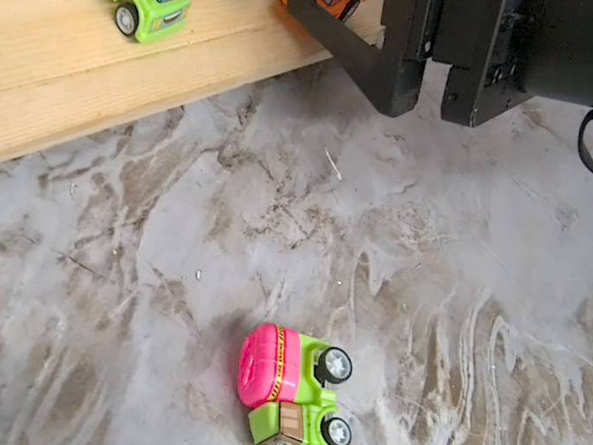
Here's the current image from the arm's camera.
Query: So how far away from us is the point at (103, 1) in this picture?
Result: 24.1 centimeters.
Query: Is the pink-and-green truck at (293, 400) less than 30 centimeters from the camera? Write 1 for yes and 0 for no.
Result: 1
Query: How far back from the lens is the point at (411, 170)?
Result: 35.6 centimeters.
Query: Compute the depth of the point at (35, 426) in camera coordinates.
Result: 17.0 centimeters.
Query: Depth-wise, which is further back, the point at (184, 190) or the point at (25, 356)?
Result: The point at (184, 190).
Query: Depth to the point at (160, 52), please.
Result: 24.6 centimeters.
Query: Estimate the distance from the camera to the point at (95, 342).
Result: 19.6 centimeters.
